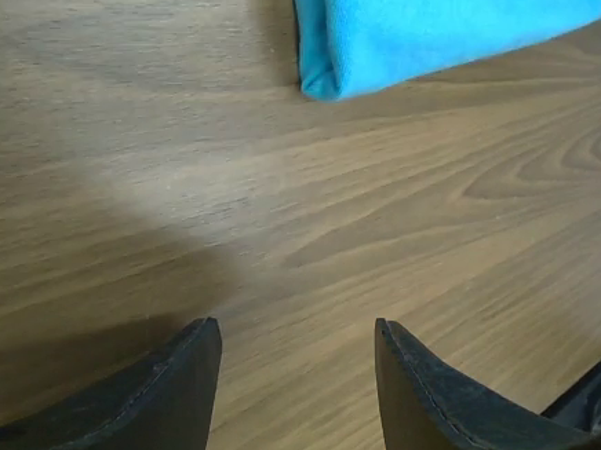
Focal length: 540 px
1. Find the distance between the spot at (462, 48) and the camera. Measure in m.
Roughly 0.18 metres from the viewpoint.
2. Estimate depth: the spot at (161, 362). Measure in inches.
Roughly 4 inches from the viewpoint.
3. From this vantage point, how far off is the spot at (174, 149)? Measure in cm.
Somewhere near 14 centimetres.
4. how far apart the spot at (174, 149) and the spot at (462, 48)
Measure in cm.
Estimated: 10 centimetres.
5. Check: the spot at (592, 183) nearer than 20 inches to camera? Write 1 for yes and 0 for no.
1
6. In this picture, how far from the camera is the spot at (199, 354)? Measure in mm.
Looks like 121 millimetres.
